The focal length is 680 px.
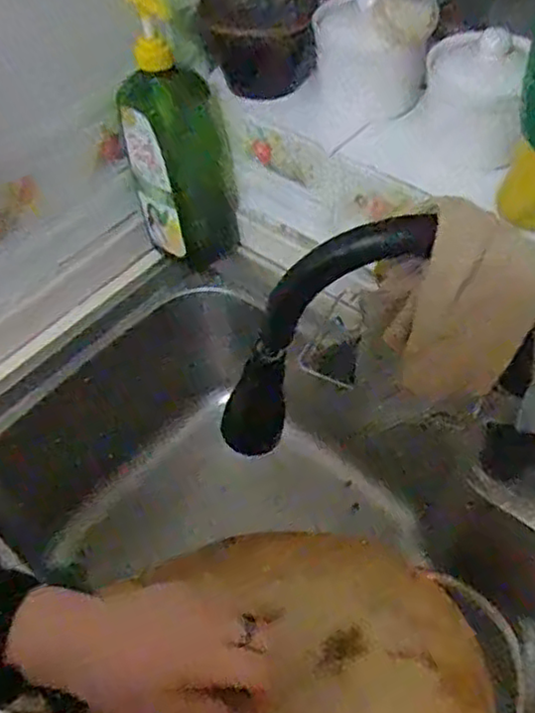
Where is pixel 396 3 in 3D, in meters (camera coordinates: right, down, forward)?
(0.116, -0.311, 0.616)

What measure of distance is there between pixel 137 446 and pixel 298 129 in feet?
1.358

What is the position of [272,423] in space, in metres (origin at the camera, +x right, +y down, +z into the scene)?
(0.006, 0.055, 0.547)

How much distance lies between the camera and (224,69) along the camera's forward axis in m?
0.773

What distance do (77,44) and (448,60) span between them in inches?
14.89

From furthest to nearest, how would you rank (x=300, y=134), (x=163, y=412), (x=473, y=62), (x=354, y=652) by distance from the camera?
(x=163, y=412) > (x=300, y=134) > (x=473, y=62) > (x=354, y=652)

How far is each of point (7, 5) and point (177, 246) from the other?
274 mm

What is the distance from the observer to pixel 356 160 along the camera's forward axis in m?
0.702

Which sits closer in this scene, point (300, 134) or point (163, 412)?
point (300, 134)

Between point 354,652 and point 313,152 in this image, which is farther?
point 313,152

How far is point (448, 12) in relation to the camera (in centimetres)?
61.7

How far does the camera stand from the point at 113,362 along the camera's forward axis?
0.823 metres

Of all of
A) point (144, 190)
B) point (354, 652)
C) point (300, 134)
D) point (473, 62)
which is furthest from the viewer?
point (144, 190)

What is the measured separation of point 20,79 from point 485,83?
1.550 ft

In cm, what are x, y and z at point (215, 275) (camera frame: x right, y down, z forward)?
(-5.9, -9.6, 83.7)

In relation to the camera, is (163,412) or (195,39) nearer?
(195,39)

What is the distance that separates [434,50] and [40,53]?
400mm

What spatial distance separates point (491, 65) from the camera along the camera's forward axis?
1.960 ft

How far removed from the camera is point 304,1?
0.752 metres

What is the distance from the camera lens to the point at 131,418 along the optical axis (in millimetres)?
838

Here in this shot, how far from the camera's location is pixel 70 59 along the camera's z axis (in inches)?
30.33

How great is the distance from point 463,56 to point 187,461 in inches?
21.63

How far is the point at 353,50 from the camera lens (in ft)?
2.171
